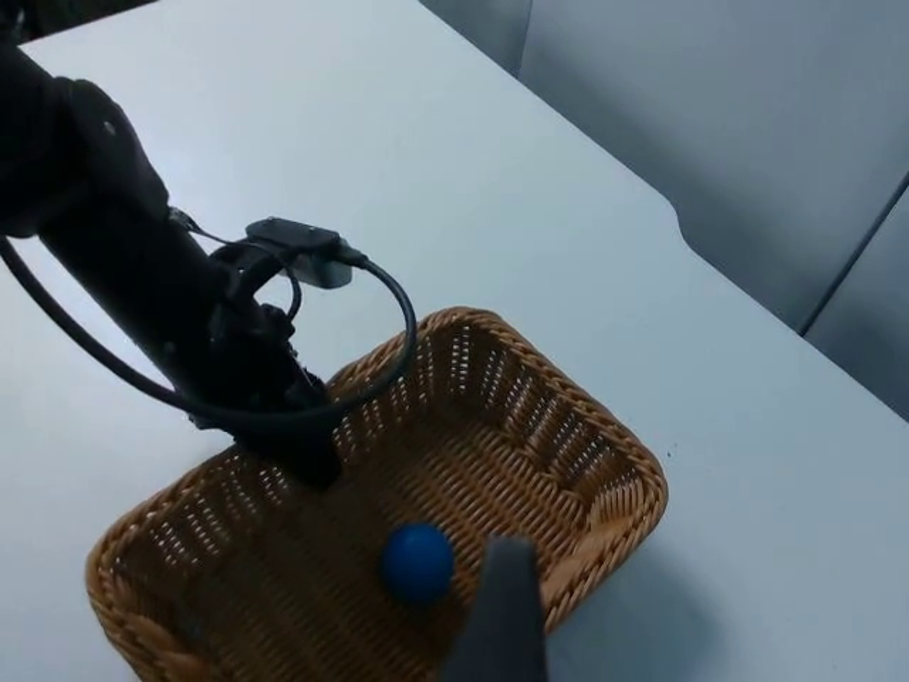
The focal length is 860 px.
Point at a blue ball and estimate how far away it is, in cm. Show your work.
Pixel: (418, 554)
Endpoints: (417, 524), (417, 603)
Size in pixels = 603 - 524 = 79 px
True size ≈ 4.4 cm
Distance = focal length · true size / size in pixels = 860 · 4.4 / 79 = 47.9 cm
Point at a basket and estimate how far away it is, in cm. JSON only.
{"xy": [237, 576], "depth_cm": 51.7}
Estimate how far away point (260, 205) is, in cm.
71.3
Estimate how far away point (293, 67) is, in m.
0.83
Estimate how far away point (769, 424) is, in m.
0.64
